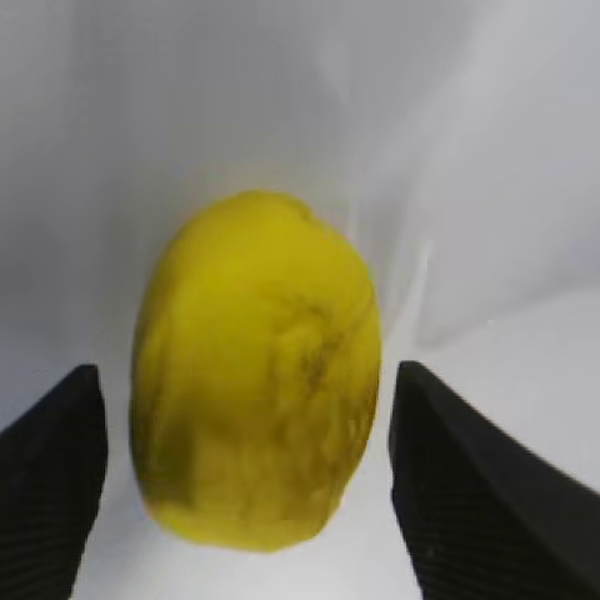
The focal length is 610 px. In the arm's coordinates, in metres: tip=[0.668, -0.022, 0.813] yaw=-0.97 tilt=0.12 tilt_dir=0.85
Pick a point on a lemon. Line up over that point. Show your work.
Lemon: at (254, 368)
Where the gripper would land: (244, 405)
Offset right in the image ≈ 0.002 m
Offset up in the image ≈ 0.017 m
Image right, in the arm's axes = (cos(yaw), sin(yaw)) = (cos(-0.97), sin(-0.97)) = (0.565, -0.825)
Image up, in the arm's axes = (-sin(yaw), cos(yaw)) = (0.825, 0.565)
Move = offset right * image right + offset up * image up = 0.002 * (0.565, -0.825) + 0.017 * (0.825, 0.565) = (0.015, 0.008) m
New position = tip + move = (0.668, -0.022) + (0.015, 0.008) = (0.683, -0.014) m
Length of the move = sqrt(0.015^2 + 0.008^2) = 0.017 m
Lined up to begin with (within 0.02 m)? 0.017 < 0.02, so yes
